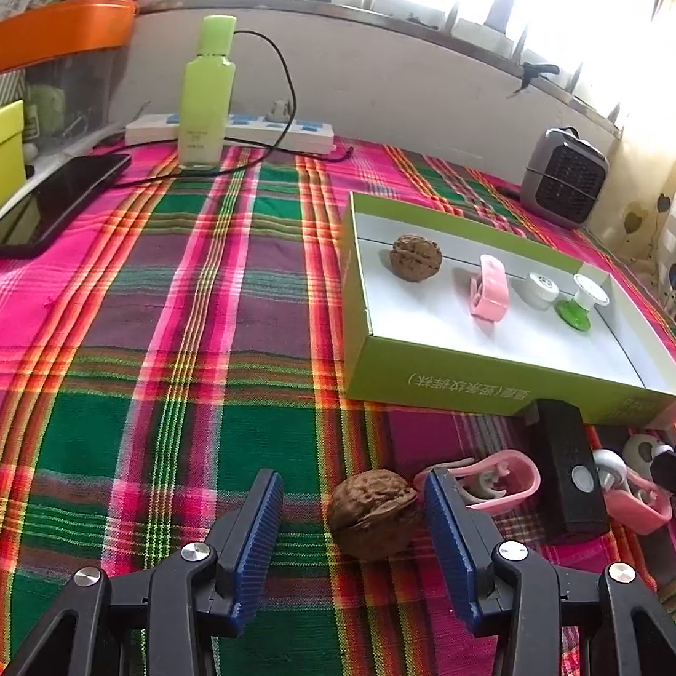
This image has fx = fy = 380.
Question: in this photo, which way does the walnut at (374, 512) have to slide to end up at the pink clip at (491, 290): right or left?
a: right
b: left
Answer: a

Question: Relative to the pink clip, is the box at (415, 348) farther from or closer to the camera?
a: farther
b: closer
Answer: b

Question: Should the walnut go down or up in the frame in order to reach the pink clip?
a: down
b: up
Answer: b

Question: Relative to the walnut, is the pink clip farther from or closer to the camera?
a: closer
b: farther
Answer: b

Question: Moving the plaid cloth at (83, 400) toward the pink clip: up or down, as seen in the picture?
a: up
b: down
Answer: a

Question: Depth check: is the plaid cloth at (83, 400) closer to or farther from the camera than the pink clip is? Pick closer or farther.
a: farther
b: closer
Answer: b

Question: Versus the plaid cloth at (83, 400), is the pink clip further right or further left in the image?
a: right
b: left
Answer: a

